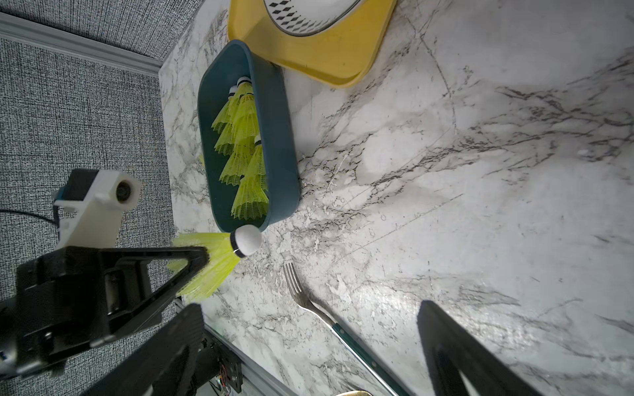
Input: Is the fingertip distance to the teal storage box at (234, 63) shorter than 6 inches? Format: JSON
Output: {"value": false}
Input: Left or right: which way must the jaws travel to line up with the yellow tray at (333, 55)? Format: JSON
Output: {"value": "right"}
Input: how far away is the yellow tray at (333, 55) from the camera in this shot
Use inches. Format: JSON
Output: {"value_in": 10.4}
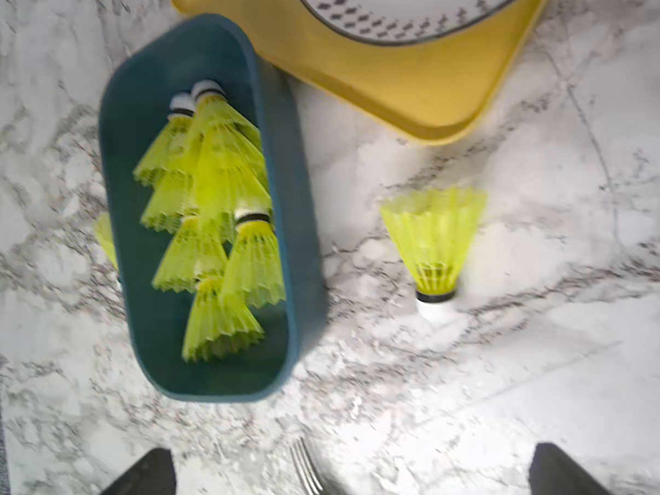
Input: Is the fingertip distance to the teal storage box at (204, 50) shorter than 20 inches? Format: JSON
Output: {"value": true}
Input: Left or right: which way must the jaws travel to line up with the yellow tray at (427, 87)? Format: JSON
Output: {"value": "right"}
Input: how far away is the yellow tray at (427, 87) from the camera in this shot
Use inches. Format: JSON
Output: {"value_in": 9.6}
